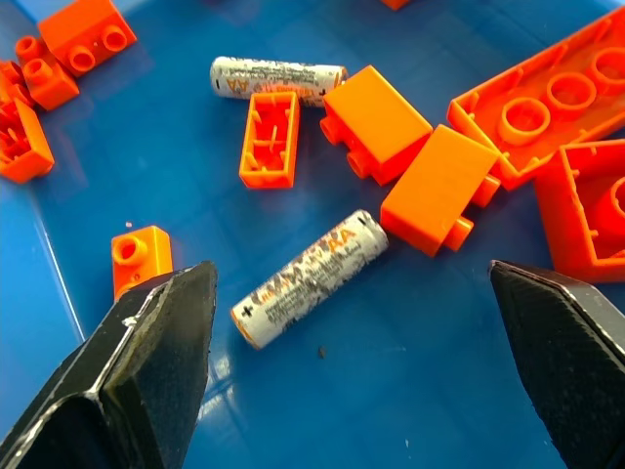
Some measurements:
Q: Looking from the camera, how much further away is the spot at (370,310) than the spot at (606,337)?
A: 50 mm
Q: Please determine how far apart the spot at (435,244) and the spot at (394,101) are.
A: 46 mm
Q: Distance of the spot at (435,244) from the lens?
A: 101 mm
Q: The upturned orange brick @ (269,136) — depth?
A: 127 mm
Q: what is distance of the spot at (268,386) to the camera
A: 107 mm
Q: Straight-line distance, the spot at (268,386) to the upturned orange brick @ (269,136)?
A: 77 mm
